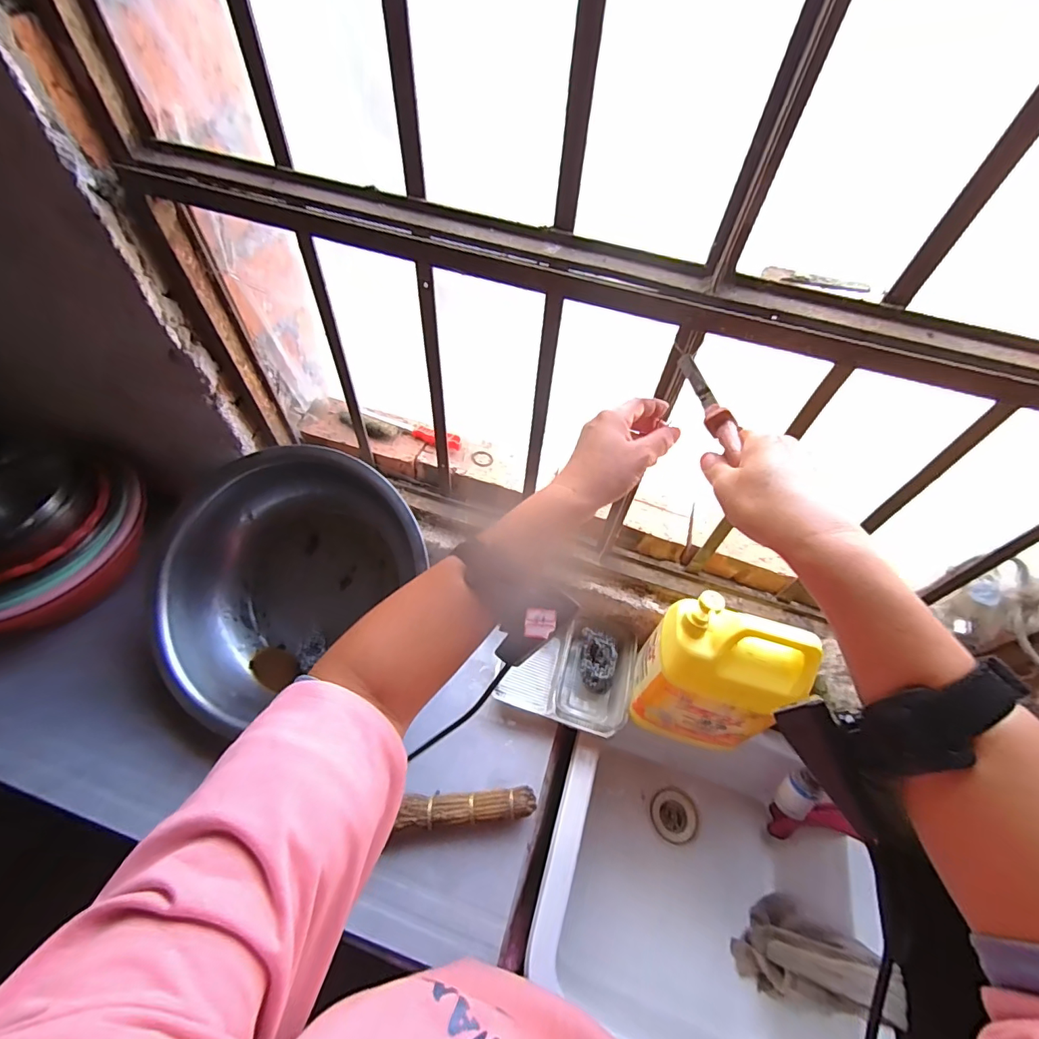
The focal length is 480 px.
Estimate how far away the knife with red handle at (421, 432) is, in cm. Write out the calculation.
Opposite edges: (362, 420), (461, 446)
Physical size ≈ 18.0 cm
Size in the image = √((461 - 362)² + (446 - 420)²) = 102 px
Distance = focal length × physical size / size in the image = 480 × 18.0 / 102 = 84.7 cm
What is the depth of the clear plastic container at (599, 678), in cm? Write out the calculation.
Opposite edges: (610, 622), (585, 732)
Physical size ≈ 18.5 cm
Size in the image = √((610 - 585)² + (732 - 622)²) = 113 px
Distance = focal length × physical size / size in the image = 480 × 18.5 / 113 = 78.6 cm
